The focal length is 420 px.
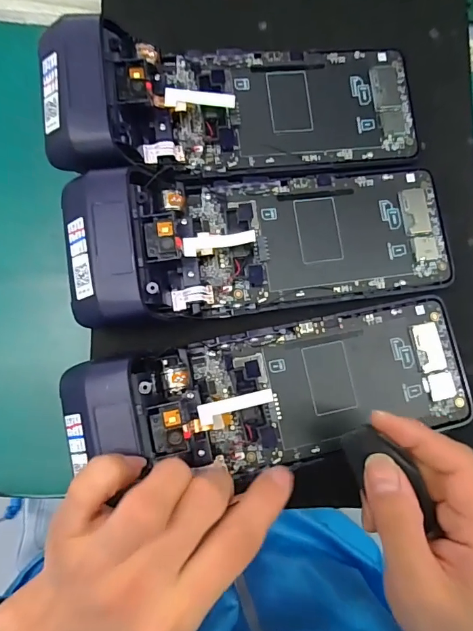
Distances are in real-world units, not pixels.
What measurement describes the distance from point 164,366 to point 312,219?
4.97 inches

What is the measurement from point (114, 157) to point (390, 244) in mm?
169

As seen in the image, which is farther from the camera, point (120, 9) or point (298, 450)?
point (120, 9)

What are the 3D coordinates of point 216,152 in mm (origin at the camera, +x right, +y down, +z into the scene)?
(-12, -99, 256)

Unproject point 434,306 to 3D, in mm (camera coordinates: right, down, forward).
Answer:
(123, -6, 259)

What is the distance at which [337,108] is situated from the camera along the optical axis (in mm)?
268

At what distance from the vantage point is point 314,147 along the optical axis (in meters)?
0.263

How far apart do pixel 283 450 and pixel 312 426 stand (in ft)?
0.071

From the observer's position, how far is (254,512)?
0.177m

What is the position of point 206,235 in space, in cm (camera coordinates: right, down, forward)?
(-1.7, -4.4, 23.3)

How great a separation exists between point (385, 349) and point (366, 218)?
0.268 ft

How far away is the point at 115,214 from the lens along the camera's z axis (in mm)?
205

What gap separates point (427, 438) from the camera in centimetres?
19.3

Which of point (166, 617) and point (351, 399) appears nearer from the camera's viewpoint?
point (166, 617)

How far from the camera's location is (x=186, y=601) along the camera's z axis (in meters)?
0.163

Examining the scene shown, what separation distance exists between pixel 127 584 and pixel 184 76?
0.880 feet

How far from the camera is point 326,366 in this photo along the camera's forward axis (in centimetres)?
24.7

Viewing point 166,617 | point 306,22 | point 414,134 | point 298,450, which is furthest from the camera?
point 306,22

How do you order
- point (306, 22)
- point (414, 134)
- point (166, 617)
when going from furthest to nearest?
point (306, 22) → point (414, 134) → point (166, 617)

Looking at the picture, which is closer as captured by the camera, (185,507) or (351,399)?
(185,507)

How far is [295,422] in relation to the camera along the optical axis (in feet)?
0.792

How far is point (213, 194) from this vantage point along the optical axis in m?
0.252

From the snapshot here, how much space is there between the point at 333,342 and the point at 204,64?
0.189m
